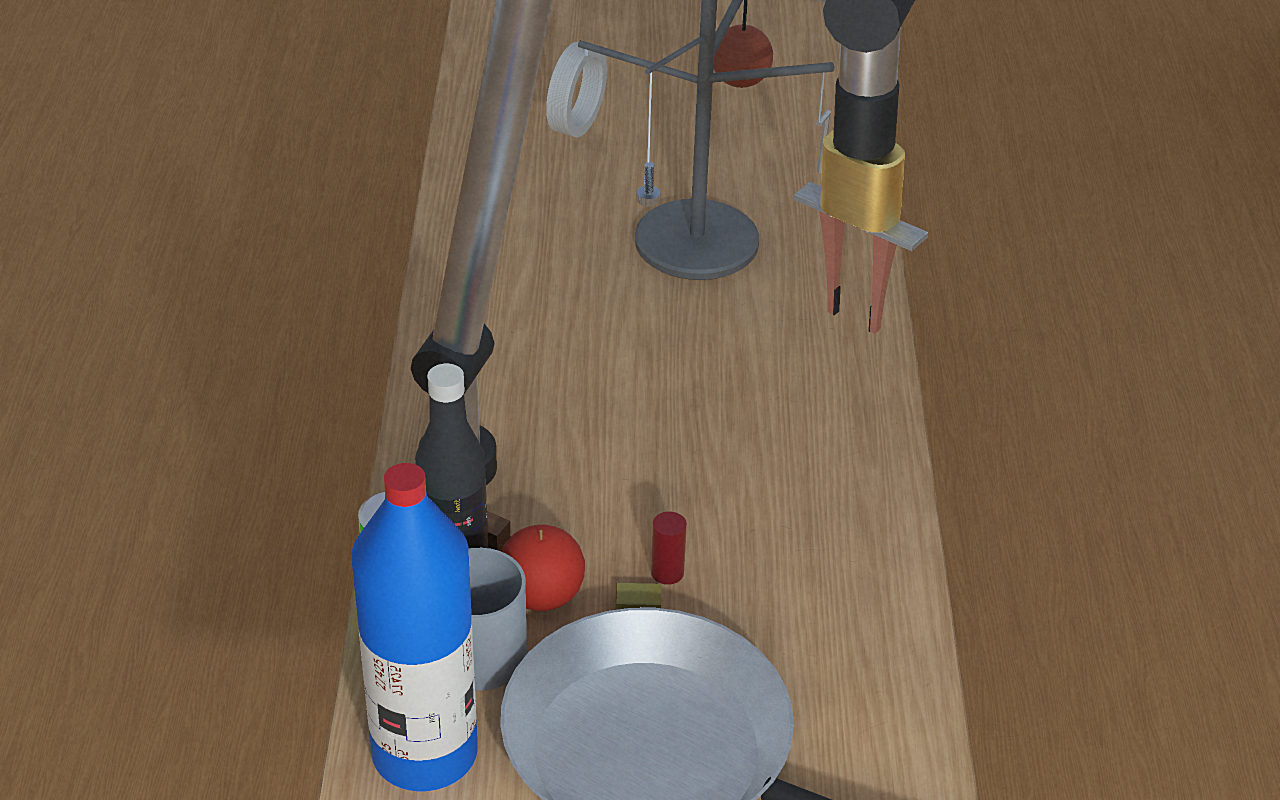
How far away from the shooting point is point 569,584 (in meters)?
1.761

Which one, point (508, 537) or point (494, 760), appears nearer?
point (494, 760)

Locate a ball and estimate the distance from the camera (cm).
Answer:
(743, 53), 212.2 cm

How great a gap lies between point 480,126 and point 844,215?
0.307 meters

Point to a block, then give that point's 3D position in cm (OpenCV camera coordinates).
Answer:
[637,595], at (-0.2, 17.4, 179.4)

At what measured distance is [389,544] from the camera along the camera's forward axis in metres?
1.483

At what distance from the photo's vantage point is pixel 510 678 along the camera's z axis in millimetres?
1677

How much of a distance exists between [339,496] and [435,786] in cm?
118.5

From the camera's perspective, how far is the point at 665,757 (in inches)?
65.74

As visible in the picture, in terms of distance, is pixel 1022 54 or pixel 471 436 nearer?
pixel 471 436

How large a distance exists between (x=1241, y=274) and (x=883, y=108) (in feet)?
6.224

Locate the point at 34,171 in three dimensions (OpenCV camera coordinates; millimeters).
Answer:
(-1005, -379, 3349)

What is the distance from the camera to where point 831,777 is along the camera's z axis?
5.457 feet

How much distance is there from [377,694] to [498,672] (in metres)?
0.160

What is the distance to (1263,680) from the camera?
2572mm

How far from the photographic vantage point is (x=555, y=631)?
171.7cm

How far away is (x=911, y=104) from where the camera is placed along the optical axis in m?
3.563

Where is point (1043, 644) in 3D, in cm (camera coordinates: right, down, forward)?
(52.2, 31.6, 261.0)

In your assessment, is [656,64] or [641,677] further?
[656,64]
